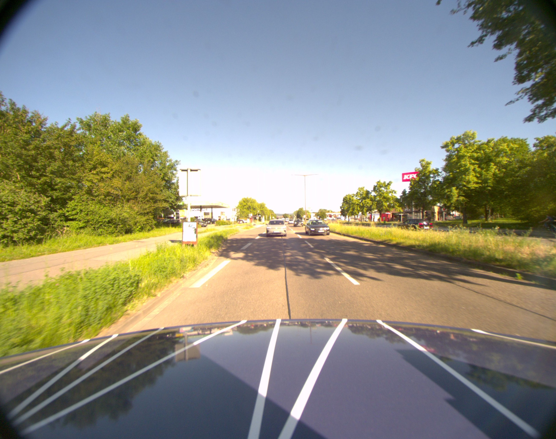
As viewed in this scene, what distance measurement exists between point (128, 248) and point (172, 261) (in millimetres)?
6845

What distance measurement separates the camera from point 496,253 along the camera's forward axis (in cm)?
680

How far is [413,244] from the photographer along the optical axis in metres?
9.85

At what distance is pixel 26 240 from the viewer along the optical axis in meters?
8.33

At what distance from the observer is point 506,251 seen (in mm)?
6669

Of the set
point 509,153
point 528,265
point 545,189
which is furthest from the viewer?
point 509,153

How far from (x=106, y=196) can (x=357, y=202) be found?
60326 mm

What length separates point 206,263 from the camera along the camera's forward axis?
7154 mm

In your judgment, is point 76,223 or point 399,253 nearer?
point 399,253

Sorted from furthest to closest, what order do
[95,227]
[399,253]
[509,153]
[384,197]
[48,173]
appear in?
1. [384,197]
2. [509,153]
3. [95,227]
4. [48,173]
5. [399,253]

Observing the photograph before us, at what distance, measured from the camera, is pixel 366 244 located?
11.9 m

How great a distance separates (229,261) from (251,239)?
8.87 m

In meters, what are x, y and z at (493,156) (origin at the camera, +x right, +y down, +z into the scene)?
(27.68, -8.43, 25.18)

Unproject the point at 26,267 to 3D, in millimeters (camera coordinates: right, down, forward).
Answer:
(-8289, 1497, 6418)

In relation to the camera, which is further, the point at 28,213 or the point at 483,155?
the point at 483,155

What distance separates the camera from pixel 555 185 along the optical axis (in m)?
19.1

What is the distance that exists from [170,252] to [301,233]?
52.8 feet

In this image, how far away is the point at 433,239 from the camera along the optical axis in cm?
960

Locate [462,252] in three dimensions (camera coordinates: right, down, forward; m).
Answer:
(7.05, 1.19, 7.49)

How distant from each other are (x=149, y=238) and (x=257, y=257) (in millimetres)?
11307

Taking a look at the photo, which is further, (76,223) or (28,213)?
(76,223)

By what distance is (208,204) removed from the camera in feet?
156

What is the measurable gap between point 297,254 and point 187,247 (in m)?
5.01
